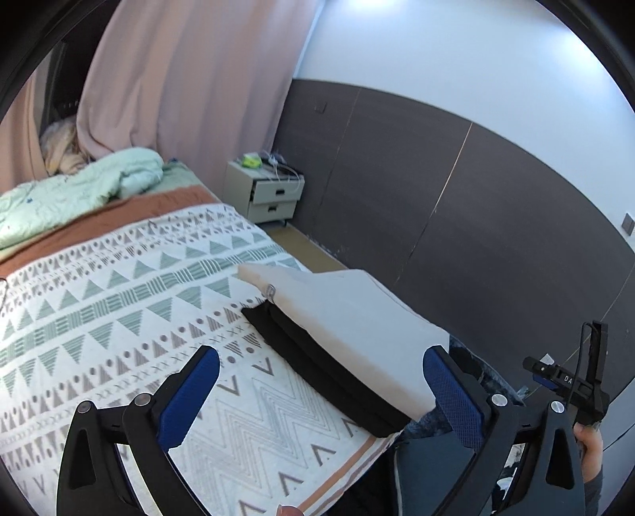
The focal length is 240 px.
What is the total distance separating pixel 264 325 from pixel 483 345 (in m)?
1.238

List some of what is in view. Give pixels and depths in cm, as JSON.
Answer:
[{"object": "patterned bedspread", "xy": [118, 301], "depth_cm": 44.4}, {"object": "folded beige garment", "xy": [349, 330], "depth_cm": 40.9}, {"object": "folded black garment", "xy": [317, 373], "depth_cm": 42.5}]

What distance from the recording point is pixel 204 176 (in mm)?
1450

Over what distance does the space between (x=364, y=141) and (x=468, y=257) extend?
0.895 m

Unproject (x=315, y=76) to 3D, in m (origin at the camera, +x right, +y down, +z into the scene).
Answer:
(-0.026, -1.462, 1.349)

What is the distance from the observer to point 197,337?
0.455 m

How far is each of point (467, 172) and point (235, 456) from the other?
135.7 cm

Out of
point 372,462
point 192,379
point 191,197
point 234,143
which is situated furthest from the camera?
point 234,143

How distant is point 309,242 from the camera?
1753mm

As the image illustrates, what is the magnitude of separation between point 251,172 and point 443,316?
145.9cm

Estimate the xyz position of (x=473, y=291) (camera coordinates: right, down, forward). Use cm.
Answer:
(81.3, 8.3, 110.0)

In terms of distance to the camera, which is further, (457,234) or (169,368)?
(457,234)

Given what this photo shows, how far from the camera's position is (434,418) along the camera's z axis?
0.851 m

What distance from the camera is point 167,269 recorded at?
22.64 inches

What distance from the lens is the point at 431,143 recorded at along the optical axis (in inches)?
41.15

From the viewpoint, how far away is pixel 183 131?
115.4 centimetres

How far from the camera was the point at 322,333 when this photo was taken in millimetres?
394
